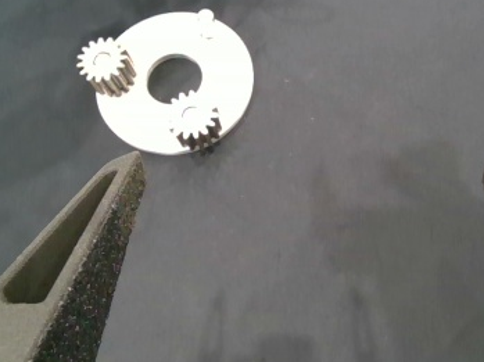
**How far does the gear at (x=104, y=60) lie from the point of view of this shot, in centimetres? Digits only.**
37.8

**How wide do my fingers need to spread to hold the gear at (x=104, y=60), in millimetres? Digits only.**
48

